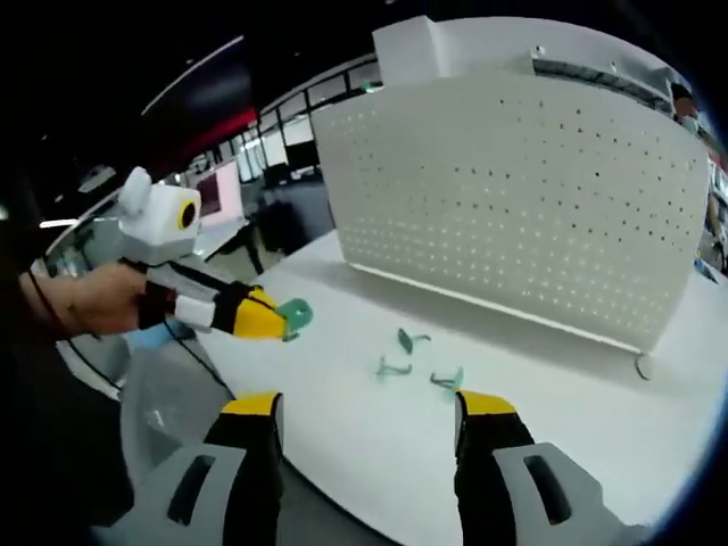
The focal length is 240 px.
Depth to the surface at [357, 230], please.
~51.2 cm
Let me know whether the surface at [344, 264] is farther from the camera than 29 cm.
yes
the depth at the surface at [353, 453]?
~23.1 cm
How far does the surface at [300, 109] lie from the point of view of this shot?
~375.4 cm
